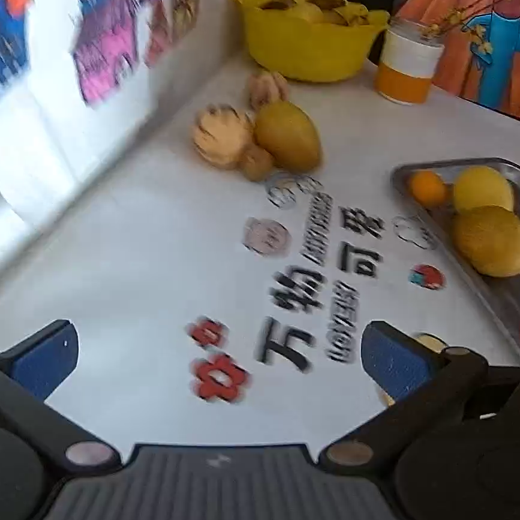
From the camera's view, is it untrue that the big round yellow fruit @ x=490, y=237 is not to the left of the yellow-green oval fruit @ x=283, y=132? no
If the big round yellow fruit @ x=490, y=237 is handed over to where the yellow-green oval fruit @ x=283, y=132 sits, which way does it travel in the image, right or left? left
